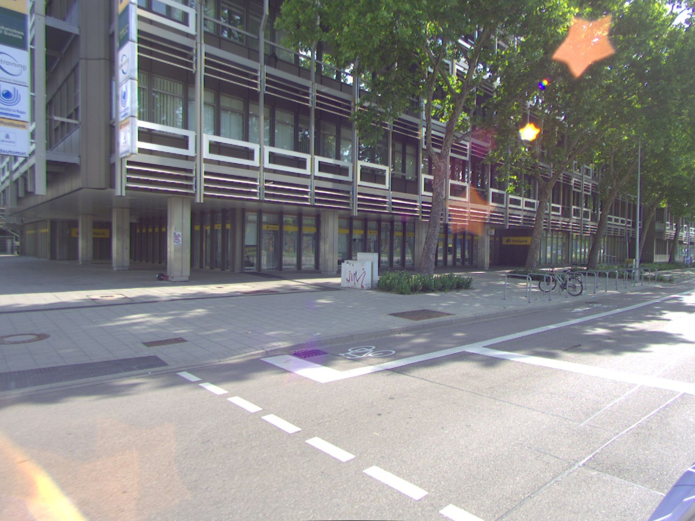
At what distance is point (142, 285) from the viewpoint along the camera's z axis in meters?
14.8

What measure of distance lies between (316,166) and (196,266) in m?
9.93

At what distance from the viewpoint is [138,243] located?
30.7 meters

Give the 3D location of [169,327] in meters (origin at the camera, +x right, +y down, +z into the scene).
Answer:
(-3.37, 1.22, 8.25)

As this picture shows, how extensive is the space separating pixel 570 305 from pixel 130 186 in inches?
581

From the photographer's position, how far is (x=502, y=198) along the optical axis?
3172 cm

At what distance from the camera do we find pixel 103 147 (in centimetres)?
1400

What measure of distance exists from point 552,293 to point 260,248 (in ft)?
48.5

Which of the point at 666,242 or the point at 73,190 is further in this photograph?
the point at 666,242

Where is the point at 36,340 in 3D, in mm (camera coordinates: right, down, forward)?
(-5013, 1231, 7052)

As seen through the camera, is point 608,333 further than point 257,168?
No

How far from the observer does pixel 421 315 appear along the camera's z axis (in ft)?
32.5

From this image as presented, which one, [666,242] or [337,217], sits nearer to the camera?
[337,217]

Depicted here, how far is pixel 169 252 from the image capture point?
53.2 feet

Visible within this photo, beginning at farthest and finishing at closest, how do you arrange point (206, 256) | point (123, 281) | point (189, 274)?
point (206, 256), point (189, 274), point (123, 281)

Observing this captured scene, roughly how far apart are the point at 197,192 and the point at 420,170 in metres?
14.7

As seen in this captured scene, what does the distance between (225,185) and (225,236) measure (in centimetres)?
621

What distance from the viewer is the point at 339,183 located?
19.4 metres

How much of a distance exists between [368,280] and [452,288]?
3422 mm

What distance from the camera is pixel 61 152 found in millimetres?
13838

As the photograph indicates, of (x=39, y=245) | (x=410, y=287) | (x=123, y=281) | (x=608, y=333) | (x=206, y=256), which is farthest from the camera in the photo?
(x=39, y=245)

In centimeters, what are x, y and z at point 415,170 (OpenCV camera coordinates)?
(401, -512, 2529)

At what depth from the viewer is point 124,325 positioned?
8.32 meters
